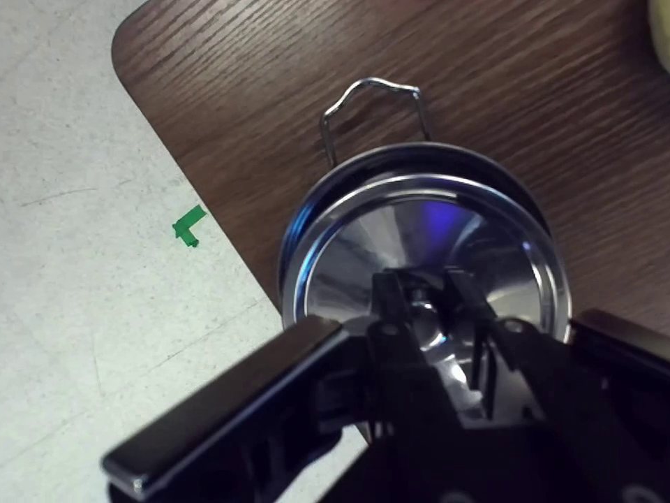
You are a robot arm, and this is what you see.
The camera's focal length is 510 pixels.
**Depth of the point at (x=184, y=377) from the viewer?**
Estimated at 104.0 centimetres.

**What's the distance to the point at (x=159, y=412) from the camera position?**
Roughly 107.3 centimetres from the viewpoint.

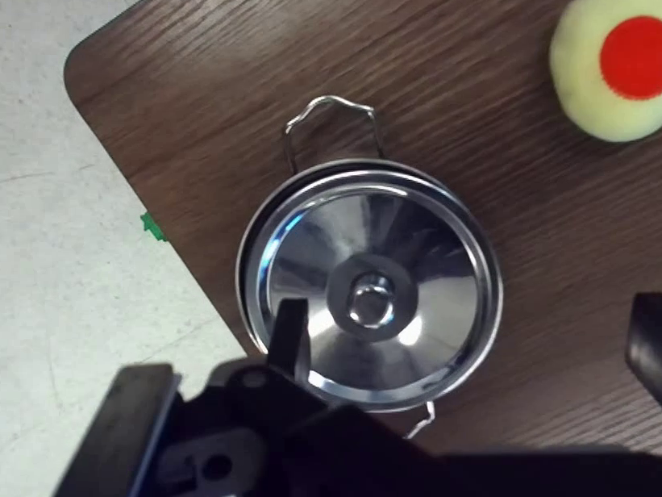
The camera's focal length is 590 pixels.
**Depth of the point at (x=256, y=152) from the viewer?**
Estimated at 24.7 centimetres.

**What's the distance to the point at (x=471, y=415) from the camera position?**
Roughly 27.0 centimetres from the viewpoint.

